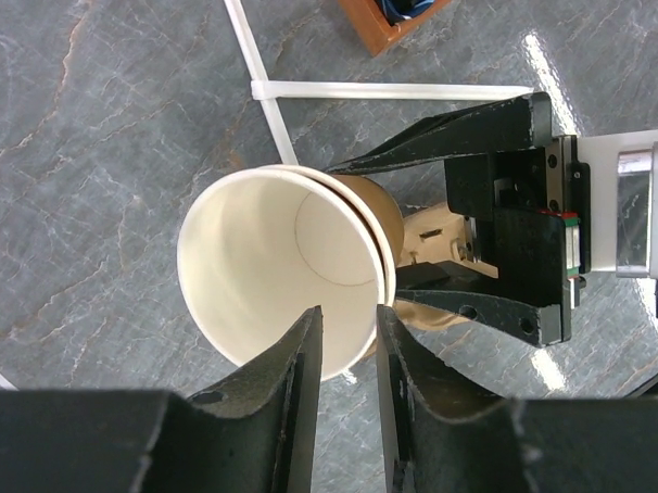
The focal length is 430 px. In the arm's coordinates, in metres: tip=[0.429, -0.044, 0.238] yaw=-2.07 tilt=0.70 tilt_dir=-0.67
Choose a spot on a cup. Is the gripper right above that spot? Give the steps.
Cup: pixel (279, 241)
Where the gripper would land: (314, 235)
Gap right in the picture ≈ -0.024 m
Gap up in the picture ≈ 0.017 m
Picture right, in the arm's axes = (cos(yaw), sin(yaw)) = (cos(-2.07), sin(-2.07)) = (-0.479, -0.878)
Picture up, in the arm's axes = (-sin(yaw), cos(yaw)) = (0.878, -0.479)
Move = gap right * picture right + gap up * picture up = -0.024 * (-0.479, -0.878) + 0.017 * (0.878, -0.479) = (0.026, 0.013) m
Target = tip + move = (0.429, -0.044) + (0.026, 0.013) = (0.455, -0.031) m
Length of the move = sqrt(0.026^2 + 0.013^2) = 0.029 m
Lined up (within 0.02 m)? 0.029 >= 0.02, so no
